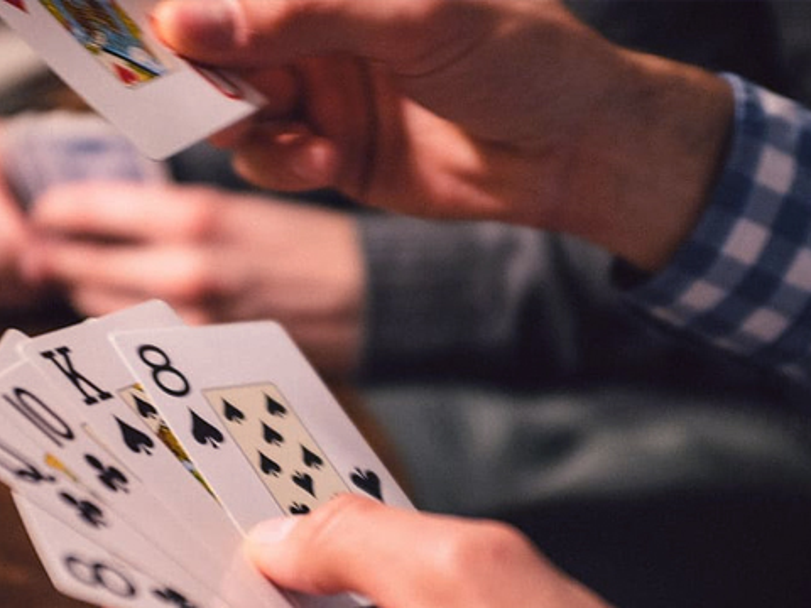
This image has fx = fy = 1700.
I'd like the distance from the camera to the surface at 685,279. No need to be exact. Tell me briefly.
In this image, the depth of the surface at 685,279 is roughly 56cm.
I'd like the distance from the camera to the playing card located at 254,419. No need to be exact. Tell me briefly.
In this image, the depth of the playing card located at 254,419 is roughly 45cm.
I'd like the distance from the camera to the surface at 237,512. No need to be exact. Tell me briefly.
In this image, the depth of the surface at 237,512 is roughly 43cm.
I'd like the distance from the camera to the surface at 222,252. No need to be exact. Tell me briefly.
In this image, the depth of the surface at 222,252 is roughly 66cm.
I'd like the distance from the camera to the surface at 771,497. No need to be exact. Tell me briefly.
In this image, the depth of the surface at 771,497 is roughly 63cm.
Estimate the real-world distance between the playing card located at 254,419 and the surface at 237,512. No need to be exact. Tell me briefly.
The 3D distance between the playing card located at 254,419 and the surface at 237,512 comes to 3cm.
